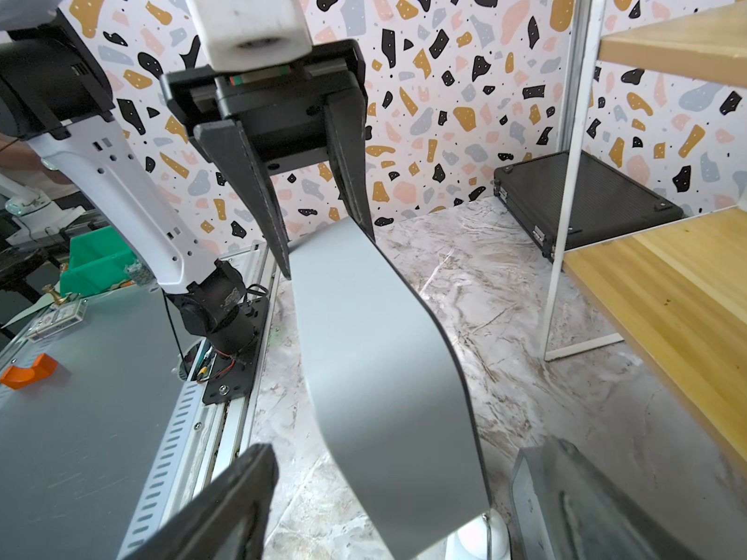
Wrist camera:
the white frame post at pixel 560,241 left/right from fingers: Right: 14.4 centimetres
remaining stroke from the fingertips to the white frame post at pixel 560,241: 22.6 centimetres
